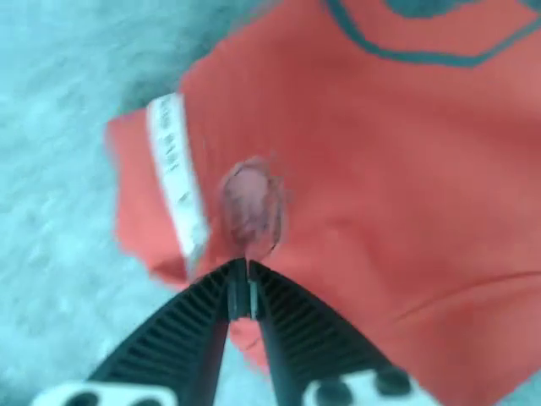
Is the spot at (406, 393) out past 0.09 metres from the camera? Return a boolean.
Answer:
False
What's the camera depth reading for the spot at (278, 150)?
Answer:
0.14 metres
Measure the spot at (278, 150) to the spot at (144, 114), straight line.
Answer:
0.05 metres
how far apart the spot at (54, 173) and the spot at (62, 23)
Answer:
0.06 metres
